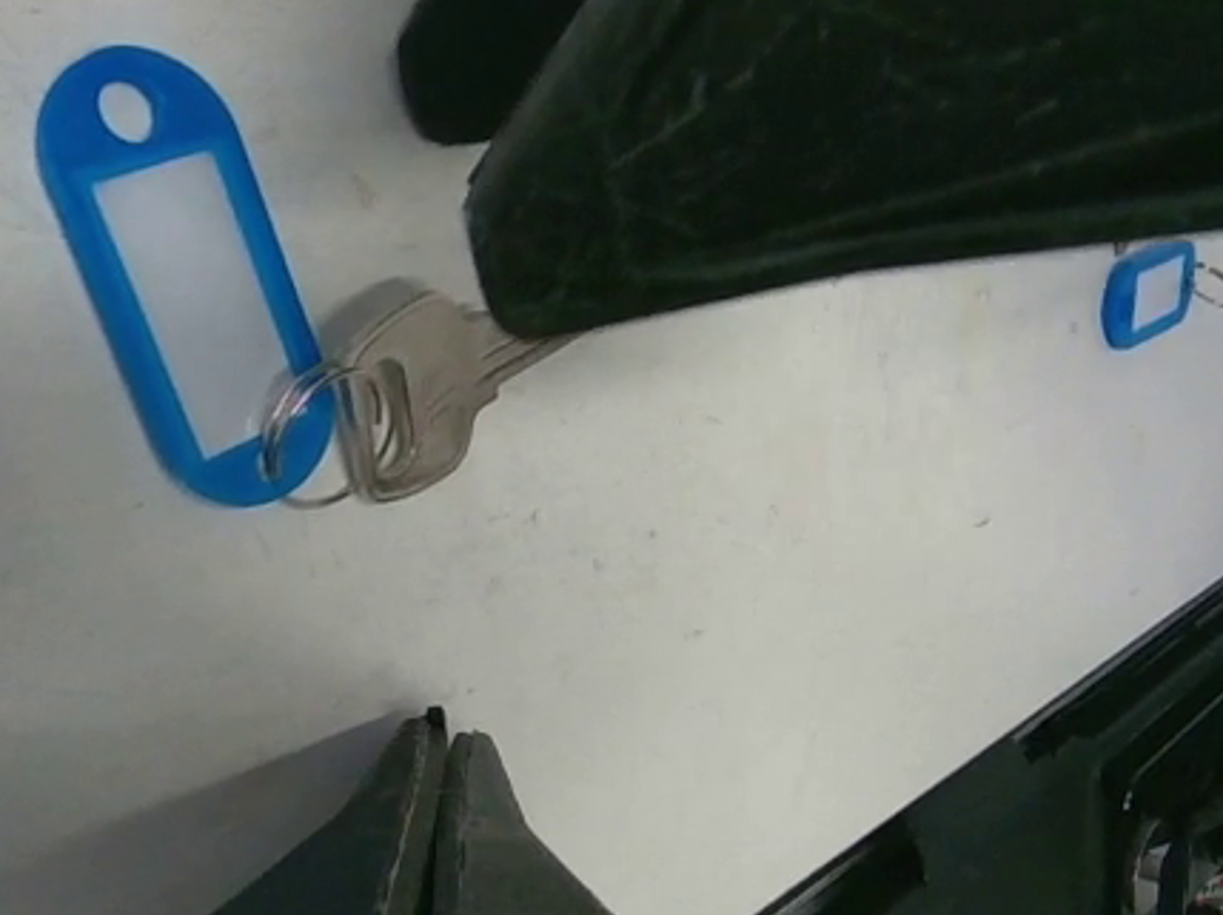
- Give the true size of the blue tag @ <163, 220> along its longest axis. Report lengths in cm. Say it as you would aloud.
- five centimetres
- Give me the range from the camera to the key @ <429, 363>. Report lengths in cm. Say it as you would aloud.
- fourteen centimetres
